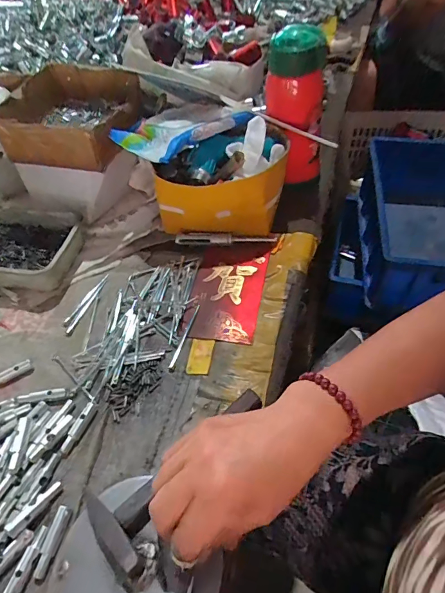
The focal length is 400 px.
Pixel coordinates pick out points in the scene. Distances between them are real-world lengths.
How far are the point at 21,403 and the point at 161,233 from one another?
287 millimetres

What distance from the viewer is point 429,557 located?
0.357 metres

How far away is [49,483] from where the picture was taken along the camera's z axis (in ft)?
1.166

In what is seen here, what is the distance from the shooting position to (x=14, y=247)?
571mm

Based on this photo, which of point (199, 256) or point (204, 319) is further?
point (199, 256)

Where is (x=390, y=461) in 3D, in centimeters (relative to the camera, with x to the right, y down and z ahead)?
(20.5, 20.1, 48.5)

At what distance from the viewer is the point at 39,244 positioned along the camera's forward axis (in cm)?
61.6

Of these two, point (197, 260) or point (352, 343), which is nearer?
point (197, 260)

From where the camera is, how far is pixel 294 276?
504mm

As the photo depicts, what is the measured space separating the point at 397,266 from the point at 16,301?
61.5 centimetres

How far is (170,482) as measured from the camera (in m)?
0.278

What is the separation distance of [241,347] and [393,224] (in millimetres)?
749

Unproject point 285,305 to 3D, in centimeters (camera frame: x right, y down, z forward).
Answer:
(7.5, 1.1, 47.1)

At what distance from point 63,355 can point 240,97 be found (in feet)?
1.991

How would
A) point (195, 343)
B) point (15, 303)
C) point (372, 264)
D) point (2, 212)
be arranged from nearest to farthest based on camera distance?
point (195, 343) < point (15, 303) < point (2, 212) < point (372, 264)

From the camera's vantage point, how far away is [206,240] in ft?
1.787

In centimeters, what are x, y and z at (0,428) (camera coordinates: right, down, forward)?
(-21.9, 13.0, 39.4)

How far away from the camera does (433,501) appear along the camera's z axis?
1.368ft

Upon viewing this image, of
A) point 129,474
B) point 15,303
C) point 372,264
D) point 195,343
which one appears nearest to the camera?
point 129,474

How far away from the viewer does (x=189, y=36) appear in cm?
84.5

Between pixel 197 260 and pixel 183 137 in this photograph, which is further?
pixel 197 260

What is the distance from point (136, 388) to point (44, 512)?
13.1 cm

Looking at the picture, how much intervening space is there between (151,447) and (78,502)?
0.074 m
